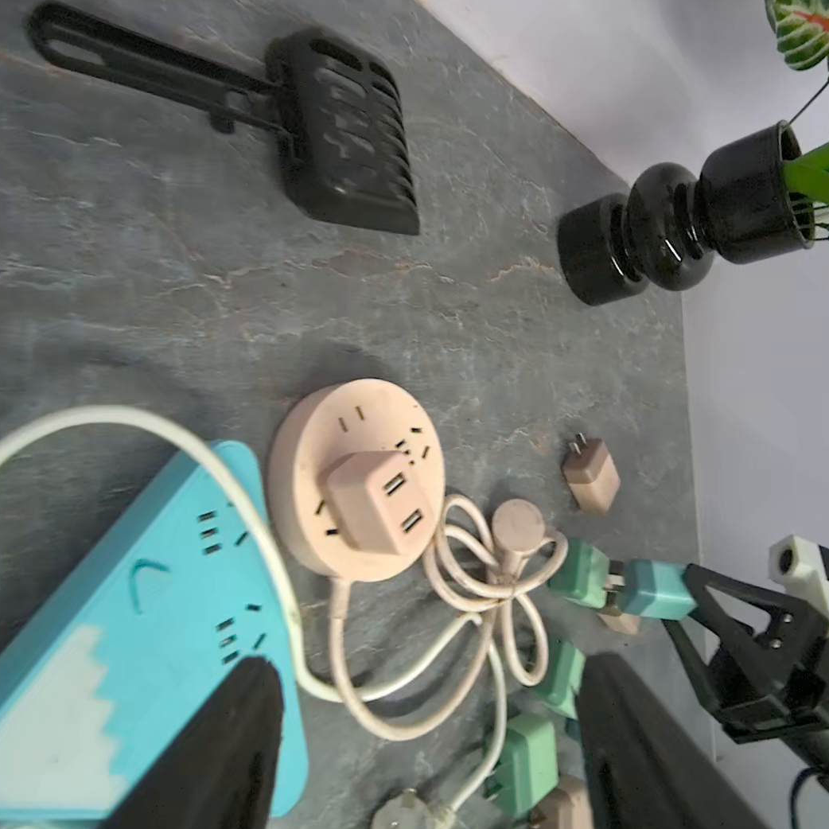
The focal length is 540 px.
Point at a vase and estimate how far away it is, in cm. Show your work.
Location: (645, 235)
Opposite edges: (665, 163), (703, 277)
Apparent size = √((703 − 665)² + (277 − 163)²) = 120 px
True size ≈ 9.4 cm
Depth = focal length × true size / apparent size = 540 × 9.4 / 120 = 42.3 cm
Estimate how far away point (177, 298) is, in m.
0.256
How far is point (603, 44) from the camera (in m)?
0.472
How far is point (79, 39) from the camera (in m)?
0.214
